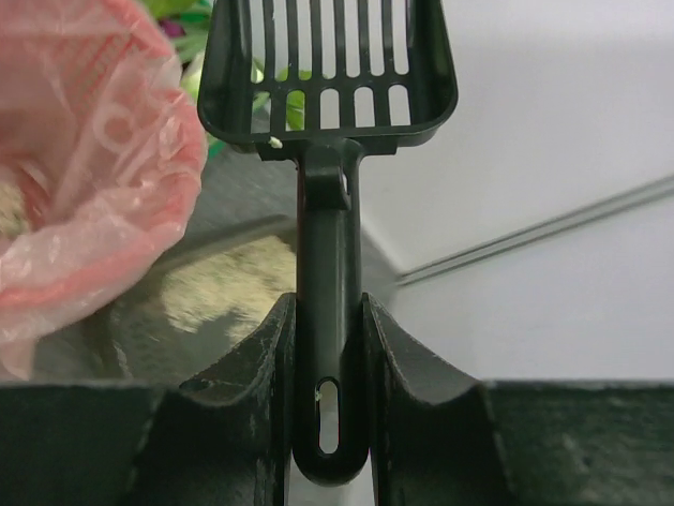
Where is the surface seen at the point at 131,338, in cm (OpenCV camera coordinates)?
(-18.5, 7.6, 37.3)

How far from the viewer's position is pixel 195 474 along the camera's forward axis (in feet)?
0.158

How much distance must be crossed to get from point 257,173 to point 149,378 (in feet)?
1.319

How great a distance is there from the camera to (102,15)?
11.74 inches

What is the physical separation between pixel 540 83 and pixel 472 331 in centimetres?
42.1

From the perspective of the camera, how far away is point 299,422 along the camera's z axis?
0.399 feet

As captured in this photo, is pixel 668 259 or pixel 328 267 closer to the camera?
pixel 328 267

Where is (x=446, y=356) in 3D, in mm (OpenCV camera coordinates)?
(192, 182, 735)

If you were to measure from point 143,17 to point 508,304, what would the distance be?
2.203 feet

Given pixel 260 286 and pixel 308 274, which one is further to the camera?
pixel 260 286

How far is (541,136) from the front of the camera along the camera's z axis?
2.278 feet

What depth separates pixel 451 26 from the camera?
0.622 m

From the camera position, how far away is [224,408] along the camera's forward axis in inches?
1.89

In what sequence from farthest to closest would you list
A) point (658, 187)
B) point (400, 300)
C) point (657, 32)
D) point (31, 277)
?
point (400, 300), point (658, 187), point (657, 32), point (31, 277)

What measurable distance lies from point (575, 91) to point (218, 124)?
25.70 inches

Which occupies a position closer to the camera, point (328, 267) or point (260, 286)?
point (328, 267)

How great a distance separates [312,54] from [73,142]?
0.265 meters

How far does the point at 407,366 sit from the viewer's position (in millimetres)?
86

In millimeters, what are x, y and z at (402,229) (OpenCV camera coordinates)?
(140, -49, 899)

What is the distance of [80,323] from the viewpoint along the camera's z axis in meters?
0.403

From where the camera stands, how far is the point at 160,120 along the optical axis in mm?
323

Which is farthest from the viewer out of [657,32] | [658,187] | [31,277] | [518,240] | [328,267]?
[518,240]

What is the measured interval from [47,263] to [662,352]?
25.13 inches
